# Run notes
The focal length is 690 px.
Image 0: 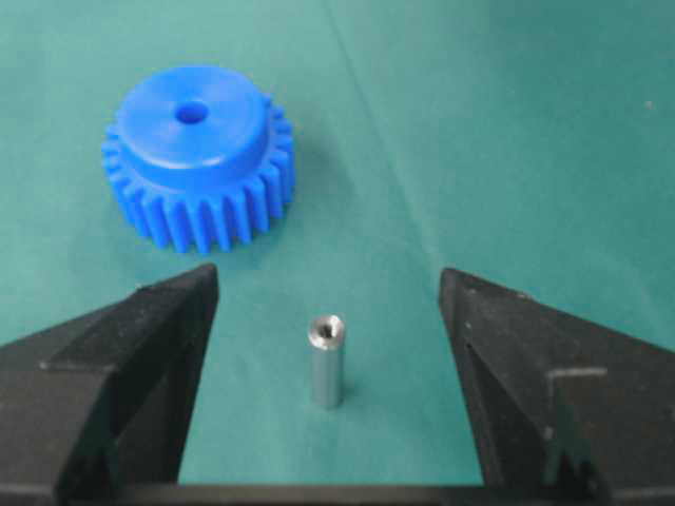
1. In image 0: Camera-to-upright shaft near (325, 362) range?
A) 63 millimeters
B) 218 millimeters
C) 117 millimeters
B
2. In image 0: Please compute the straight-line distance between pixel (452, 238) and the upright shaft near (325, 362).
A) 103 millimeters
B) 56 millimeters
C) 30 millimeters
A
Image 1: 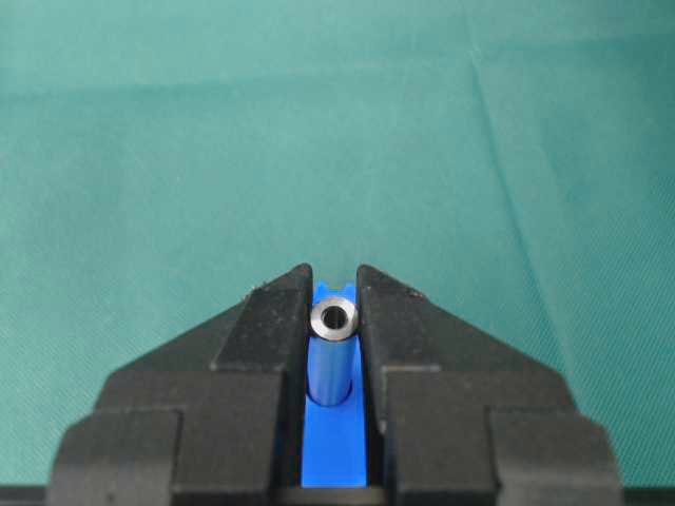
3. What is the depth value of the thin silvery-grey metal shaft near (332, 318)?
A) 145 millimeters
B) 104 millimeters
A
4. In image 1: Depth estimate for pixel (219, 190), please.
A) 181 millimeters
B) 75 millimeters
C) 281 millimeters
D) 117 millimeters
C
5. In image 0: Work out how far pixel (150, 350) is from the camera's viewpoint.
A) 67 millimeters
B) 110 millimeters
B
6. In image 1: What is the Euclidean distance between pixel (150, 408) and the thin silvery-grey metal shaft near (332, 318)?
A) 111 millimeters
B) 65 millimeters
B
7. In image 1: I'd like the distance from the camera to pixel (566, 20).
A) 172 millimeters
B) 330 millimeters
B
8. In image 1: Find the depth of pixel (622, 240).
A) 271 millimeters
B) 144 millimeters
A
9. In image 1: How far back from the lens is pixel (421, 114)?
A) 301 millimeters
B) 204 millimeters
A
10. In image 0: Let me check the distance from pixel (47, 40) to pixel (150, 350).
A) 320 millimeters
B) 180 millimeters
A
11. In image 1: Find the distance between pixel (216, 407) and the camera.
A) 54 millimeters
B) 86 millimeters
B
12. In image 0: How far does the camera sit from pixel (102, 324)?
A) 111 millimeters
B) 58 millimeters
A
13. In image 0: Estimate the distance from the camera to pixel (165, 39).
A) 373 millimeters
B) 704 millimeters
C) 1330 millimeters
A
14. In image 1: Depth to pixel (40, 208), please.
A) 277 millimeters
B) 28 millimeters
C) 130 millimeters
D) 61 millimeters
A
